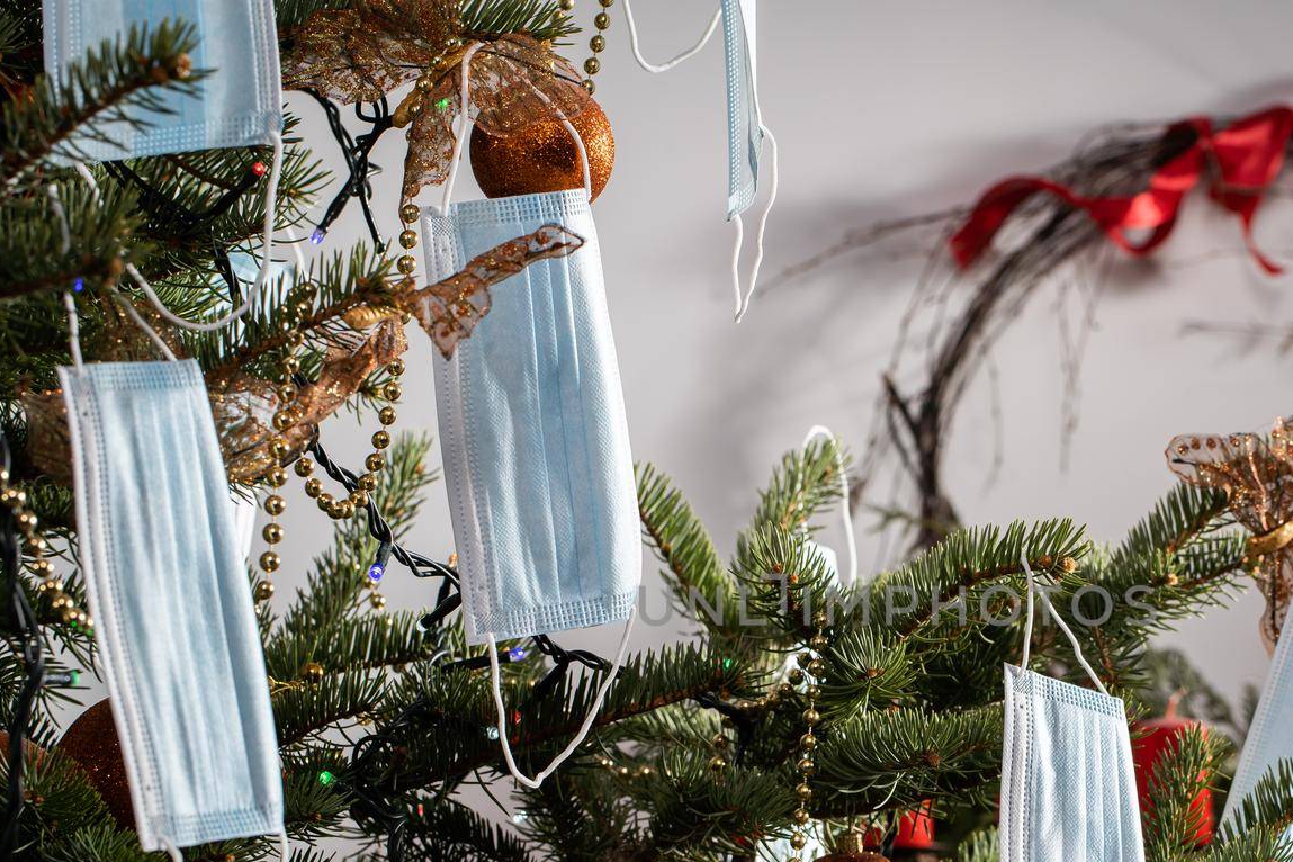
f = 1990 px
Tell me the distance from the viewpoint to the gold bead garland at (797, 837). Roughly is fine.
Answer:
Roughly 75 centimeters.
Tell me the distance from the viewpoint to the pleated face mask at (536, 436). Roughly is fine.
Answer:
Roughly 70 centimeters.
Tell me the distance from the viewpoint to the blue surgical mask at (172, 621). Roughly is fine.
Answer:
Roughly 63 centimeters.
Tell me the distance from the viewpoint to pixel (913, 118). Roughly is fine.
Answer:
Roughly 155 centimeters.
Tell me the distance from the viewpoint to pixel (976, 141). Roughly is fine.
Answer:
Roughly 155 centimeters.
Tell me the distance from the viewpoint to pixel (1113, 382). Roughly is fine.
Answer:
Roughly 156 centimeters.
